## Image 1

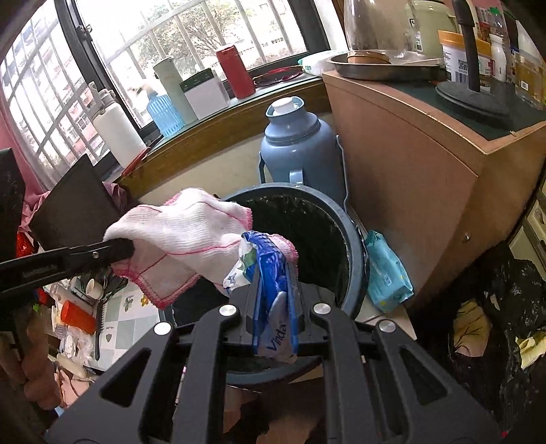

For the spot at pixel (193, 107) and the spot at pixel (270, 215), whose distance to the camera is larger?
The spot at pixel (193, 107).
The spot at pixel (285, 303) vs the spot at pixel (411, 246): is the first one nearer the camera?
Yep.
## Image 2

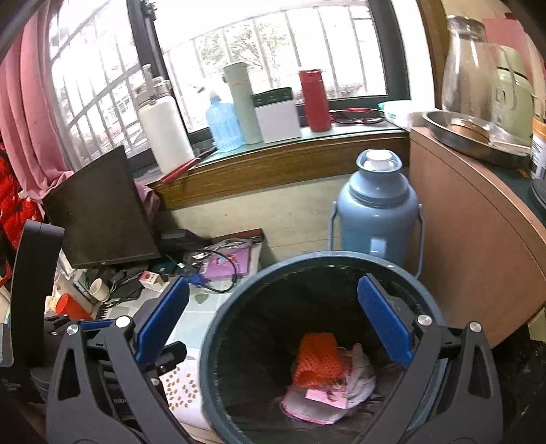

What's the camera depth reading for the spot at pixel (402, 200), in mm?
About 281 millimeters.
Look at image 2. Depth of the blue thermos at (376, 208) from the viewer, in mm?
About 292 millimeters.
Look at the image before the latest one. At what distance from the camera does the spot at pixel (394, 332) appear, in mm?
About 61 millimeters.
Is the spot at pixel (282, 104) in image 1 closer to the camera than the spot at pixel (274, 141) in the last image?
Yep.
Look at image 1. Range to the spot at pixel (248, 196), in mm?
About 331 millimeters.
